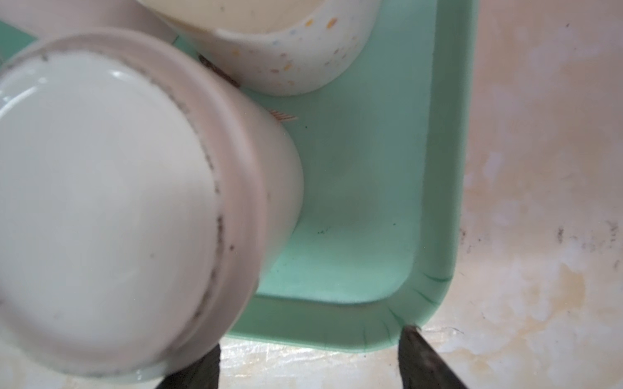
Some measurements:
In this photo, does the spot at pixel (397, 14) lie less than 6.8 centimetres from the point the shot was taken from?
No

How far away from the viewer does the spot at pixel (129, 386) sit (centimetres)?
Its depth is about 16.3 centimetres.

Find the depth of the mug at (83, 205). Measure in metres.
The camera is 0.061 metres from the mug at (83, 205).

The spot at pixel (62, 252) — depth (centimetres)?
It's 6.3 centimetres away.

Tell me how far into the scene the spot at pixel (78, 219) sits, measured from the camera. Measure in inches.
It's 2.4 inches away.

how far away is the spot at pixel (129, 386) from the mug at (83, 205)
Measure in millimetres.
I'd say 154 millimetres.

